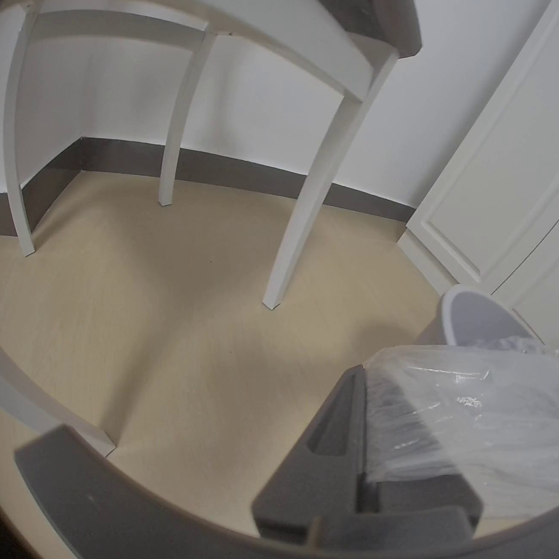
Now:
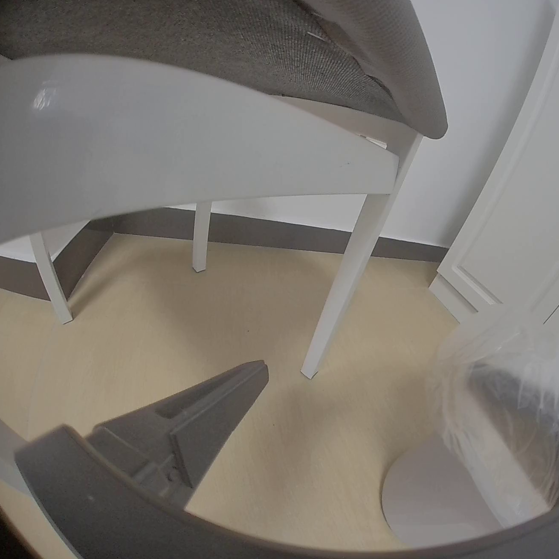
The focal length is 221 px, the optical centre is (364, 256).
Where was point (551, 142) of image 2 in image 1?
[528, 110]
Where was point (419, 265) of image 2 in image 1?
[389, 223]
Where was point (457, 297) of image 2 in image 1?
[424, 252]
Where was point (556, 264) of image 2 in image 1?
[522, 223]
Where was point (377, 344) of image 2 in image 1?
[341, 284]
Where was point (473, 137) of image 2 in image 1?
[453, 101]
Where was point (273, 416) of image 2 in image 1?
[231, 344]
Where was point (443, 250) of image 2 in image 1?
[412, 210]
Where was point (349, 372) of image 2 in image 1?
[312, 307]
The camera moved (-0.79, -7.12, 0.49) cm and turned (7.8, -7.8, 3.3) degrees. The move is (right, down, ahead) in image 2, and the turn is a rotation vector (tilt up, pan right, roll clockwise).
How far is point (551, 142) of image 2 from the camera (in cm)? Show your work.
Same point in image 1: (528, 110)
Lens distortion: too large to triangulate
Estimated depth ≈ 46.6 cm
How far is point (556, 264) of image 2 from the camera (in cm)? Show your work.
Same point in image 1: (522, 223)
Lens distortion: too large to triangulate
Estimated depth ≈ 46.8 cm
